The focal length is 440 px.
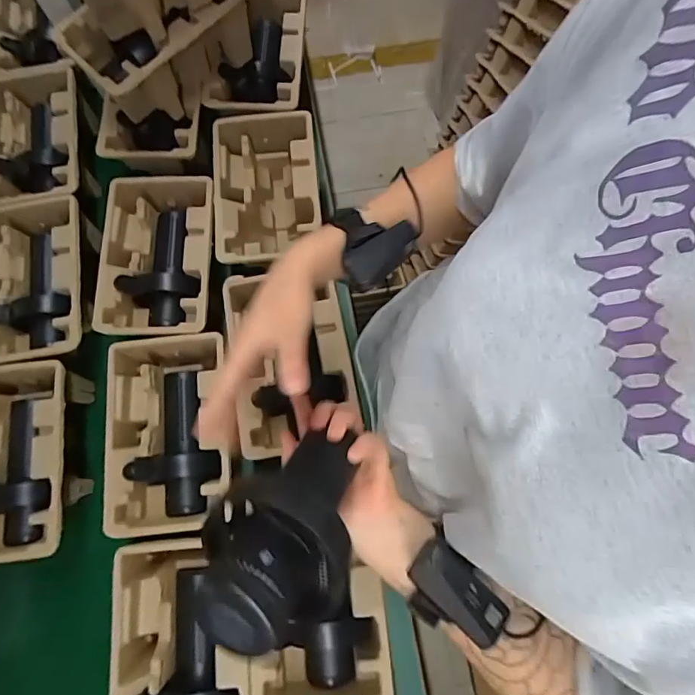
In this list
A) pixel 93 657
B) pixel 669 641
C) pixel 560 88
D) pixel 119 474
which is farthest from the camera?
pixel 93 657

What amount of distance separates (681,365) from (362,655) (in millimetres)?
472

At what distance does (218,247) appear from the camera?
572 mm

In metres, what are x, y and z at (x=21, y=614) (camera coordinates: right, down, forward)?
(-0.533, 0.431, 0.730)

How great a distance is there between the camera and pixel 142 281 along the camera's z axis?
566mm

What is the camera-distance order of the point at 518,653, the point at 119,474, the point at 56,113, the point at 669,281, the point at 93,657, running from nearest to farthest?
the point at 669,281 < the point at 518,653 < the point at 119,474 < the point at 56,113 < the point at 93,657

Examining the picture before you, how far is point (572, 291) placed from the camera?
0.21m

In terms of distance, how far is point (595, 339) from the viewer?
0.20 meters

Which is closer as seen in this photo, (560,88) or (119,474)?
(560,88)

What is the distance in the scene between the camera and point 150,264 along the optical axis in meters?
0.59

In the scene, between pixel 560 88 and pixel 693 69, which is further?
pixel 560 88

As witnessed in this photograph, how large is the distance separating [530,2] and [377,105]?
88.6cm

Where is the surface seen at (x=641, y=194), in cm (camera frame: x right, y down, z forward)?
(12.1, -6.4, 18.6)

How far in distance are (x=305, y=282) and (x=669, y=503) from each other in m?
0.26

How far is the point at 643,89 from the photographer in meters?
0.19

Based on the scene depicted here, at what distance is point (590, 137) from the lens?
20.9 cm

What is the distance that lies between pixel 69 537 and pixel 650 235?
98.0 cm

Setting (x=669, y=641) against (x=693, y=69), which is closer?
(x=693, y=69)

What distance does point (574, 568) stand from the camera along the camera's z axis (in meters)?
0.22

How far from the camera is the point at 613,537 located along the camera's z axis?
20.0 cm

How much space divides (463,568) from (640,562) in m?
0.16

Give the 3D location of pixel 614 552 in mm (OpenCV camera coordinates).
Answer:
(111, 85, 200)

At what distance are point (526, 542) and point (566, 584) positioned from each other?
2.3 centimetres
